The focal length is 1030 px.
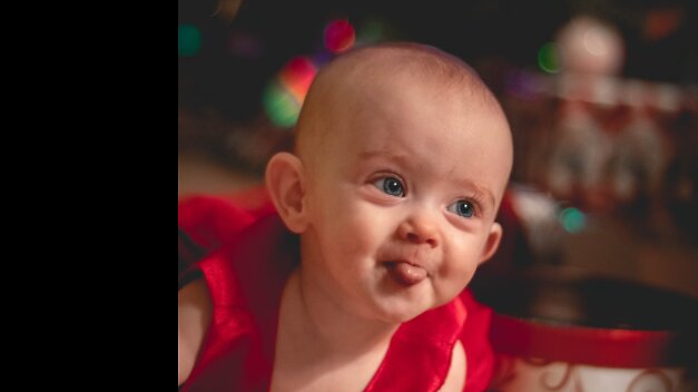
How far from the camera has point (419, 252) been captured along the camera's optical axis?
826mm

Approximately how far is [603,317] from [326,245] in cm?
48

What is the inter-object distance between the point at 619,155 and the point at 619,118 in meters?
0.08

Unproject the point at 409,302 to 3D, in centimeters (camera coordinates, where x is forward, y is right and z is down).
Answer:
(84, 5, 9)

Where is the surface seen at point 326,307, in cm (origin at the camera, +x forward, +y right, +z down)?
(88, -2, 9)

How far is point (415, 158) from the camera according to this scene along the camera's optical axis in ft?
2.69

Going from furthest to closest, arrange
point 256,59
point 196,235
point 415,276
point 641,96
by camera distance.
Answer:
point 641,96 > point 256,59 > point 196,235 > point 415,276

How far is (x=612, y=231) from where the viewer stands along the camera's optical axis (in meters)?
1.76

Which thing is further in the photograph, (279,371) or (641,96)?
(641,96)

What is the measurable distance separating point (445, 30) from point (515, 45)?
0.31 m

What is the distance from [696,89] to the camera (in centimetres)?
175

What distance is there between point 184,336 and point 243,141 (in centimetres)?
66

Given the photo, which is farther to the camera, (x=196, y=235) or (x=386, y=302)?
(x=196, y=235)

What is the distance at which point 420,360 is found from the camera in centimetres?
91

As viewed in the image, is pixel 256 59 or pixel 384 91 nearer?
pixel 384 91

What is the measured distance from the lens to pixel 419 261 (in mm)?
829

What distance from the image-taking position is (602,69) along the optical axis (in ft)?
6.17

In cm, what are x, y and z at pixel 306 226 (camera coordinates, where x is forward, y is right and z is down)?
(88, -4, 3)

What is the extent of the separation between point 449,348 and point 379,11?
0.59 metres

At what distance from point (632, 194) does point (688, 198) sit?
0.52ft

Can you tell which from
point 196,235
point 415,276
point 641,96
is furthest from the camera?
point 641,96

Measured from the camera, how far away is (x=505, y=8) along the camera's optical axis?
1.52 metres

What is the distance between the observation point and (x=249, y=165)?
1.42 metres
